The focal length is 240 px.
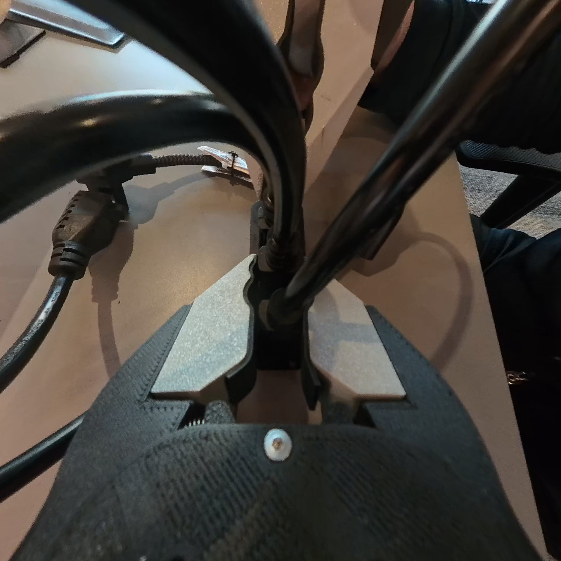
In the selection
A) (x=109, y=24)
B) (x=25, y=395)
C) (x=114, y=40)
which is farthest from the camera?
(x=114, y=40)

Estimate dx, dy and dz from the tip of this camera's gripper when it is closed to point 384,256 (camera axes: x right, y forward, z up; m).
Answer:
(0.085, 0.037, 0.005)

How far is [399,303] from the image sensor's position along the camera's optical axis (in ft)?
0.577

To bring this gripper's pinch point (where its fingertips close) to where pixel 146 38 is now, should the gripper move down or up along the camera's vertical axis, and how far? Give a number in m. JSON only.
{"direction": "up", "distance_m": 0.017}

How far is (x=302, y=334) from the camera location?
82 mm

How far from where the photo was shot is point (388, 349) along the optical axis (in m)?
0.076

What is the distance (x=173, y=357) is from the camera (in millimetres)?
73

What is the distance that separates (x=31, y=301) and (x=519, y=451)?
330 mm

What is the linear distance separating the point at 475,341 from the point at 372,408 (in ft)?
0.517

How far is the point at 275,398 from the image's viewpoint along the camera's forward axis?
148mm

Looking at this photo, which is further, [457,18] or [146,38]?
[457,18]

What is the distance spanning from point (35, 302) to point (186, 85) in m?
0.255

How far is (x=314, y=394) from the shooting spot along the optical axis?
0.241 feet

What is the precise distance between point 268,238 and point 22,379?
17.5 cm

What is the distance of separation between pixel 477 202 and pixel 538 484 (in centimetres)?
126.9

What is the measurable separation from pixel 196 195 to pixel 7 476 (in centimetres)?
18.8

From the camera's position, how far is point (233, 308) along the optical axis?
9.2 centimetres

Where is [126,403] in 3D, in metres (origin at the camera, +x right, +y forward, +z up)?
(-0.040, 0.061, -0.032)

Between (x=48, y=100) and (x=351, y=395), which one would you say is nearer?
(x=351, y=395)

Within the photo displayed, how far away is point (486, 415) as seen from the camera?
15.0 centimetres

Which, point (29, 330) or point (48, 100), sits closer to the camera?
point (29, 330)

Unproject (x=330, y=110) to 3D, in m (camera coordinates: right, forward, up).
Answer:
(0.022, 0.104, 0.075)

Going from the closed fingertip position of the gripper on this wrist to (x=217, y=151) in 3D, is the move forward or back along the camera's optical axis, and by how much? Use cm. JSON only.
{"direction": "forward", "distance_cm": 5.7}

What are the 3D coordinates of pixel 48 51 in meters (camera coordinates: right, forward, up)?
(-0.260, 0.264, 0.257)

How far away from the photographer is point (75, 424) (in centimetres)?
8.3

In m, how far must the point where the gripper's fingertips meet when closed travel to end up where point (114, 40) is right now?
0.344

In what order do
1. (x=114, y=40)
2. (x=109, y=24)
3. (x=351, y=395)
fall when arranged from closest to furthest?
(x=109, y=24) < (x=351, y=395) < (x=114, y=40)
